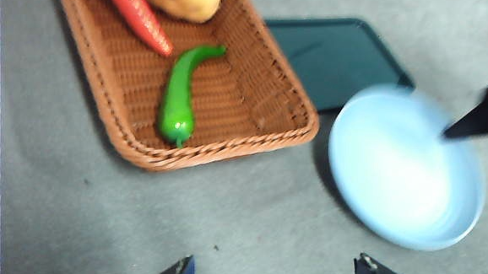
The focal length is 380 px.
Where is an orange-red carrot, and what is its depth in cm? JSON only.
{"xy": [138, 19], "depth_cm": 38.4}
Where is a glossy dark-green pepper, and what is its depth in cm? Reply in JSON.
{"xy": [179, 104], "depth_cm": 34.5}
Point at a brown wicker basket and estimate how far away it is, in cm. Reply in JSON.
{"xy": [279, 140], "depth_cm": 34.5}
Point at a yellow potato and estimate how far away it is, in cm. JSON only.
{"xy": [181, 0], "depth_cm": 41.3}
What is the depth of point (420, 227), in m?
0.445
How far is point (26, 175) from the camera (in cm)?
30.8
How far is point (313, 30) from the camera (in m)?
0.554
